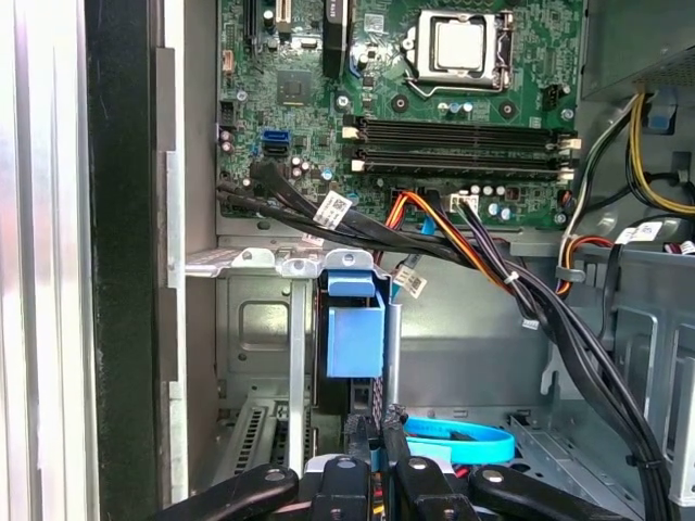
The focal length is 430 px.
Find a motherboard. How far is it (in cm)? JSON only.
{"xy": [375, 100], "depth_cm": 28.7}
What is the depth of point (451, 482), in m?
0.104
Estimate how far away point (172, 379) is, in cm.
14.4
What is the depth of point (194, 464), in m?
0.226
